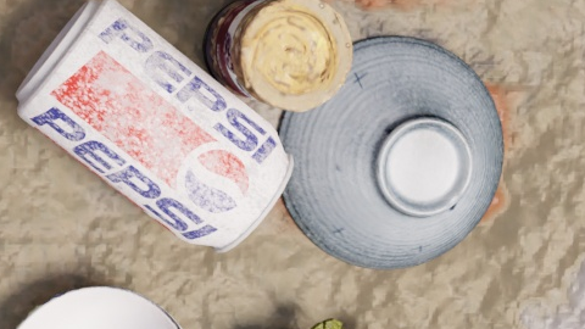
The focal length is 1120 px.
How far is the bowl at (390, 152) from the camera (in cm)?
62.1
